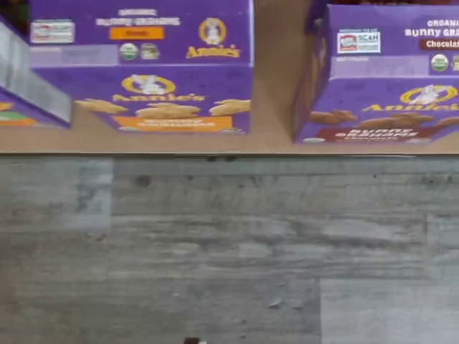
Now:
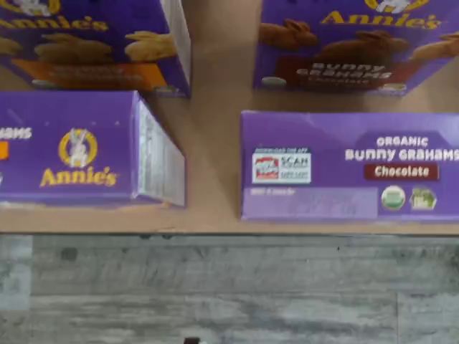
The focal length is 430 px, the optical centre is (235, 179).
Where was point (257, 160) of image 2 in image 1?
[341, 37]
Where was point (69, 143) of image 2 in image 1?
[206, 28]
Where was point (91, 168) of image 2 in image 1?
[221, 45]
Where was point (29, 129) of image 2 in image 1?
[178, 18]
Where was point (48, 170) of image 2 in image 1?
[191, 47]
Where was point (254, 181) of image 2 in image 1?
[338, 52]
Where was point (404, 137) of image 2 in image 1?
[447, 21]
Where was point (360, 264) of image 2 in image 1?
[393, 189]
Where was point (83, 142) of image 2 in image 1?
[216, 27]
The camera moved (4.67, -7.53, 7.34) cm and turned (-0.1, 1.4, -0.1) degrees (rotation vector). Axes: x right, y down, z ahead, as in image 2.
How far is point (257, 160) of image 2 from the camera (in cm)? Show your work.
Match in image 1: (341, 37)
Lens distortion: small
Corrected for the turn = (341, 37) rotated by (0.1, -1.4, 0.1) degrees = (330, 37)
Shift in y = 37 − 160 = -123 px
Pixels from centre = 37 − 179 = -142 px
Depth = (focal length × move down − pixels from centre × move ahead) ÷ shift = (430 × (-7.53) − (-142) × 7.34) ÷ (-123) = (-3237.9 − (-1042.28)) ÷ (-123) = -2195.62 ÷ (-123) = 17.9 cm
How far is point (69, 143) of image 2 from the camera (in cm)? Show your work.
Match in image 1: (206, 28)
Lens distortion: small
Corrected for the turn = (206, 28) rotated by (0.1, -1.4, 0.1) degrees = (196, 27)
Shift in x = 196 − 69 = 127 px
Pixels from centre = 196 − 235 = -39 px
Depth = (focal length × move right − pixels from centre × move ahead) ÷ shift = (430 × 4.67 − (-39) × 7.34) ÷ 127 = (2008.1 − (-286.26)) ÷ 127 = 2294.36 ÷ 127 = 18.1 cm
